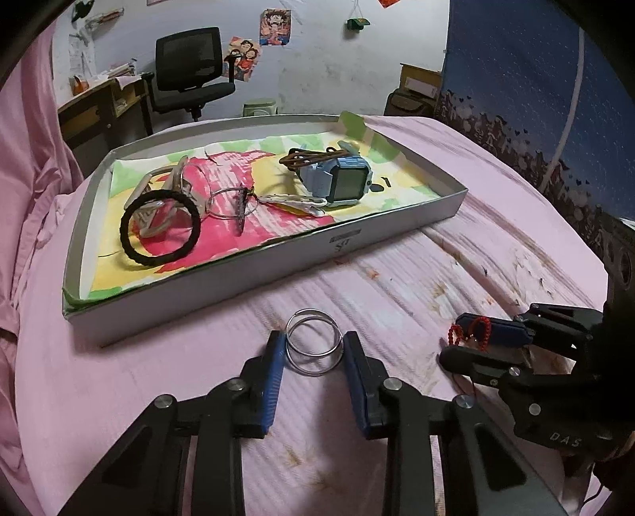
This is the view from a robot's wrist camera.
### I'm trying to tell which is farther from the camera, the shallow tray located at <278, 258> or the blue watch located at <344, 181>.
the blue watch

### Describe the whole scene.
A black gripper with blue fingertips is at some silver rings above a pink cloth, with another gripper at the right holding something with red beads. Behind them is a shallow grey box with a colourful lining, holding a blue watch, a black ring-shaped band and other small items. In the background are a black office chair, a desk and a pale wall with pictures on it.

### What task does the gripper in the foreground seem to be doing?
Picking up or placing metal rings

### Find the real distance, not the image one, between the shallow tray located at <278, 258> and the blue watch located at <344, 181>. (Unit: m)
~0.097 meters

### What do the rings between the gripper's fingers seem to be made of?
They seem to be made of shiny, silver-coloured metal.

